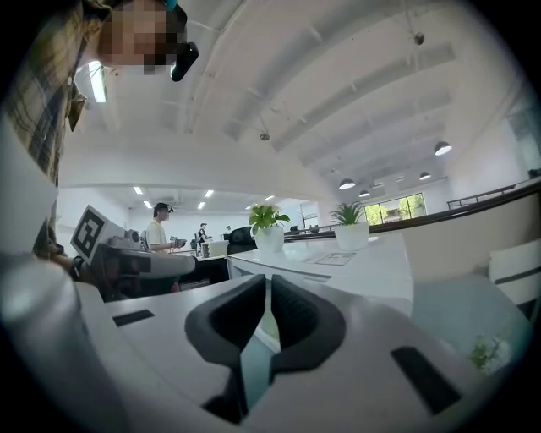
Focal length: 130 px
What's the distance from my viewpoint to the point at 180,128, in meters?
2.092 m
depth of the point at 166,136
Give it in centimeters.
201.9 cm
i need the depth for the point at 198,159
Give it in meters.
2.479 m
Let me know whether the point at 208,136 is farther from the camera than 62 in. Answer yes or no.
yes
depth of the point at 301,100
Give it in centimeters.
216.3 cm
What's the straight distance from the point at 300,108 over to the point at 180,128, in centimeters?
270.2 cm
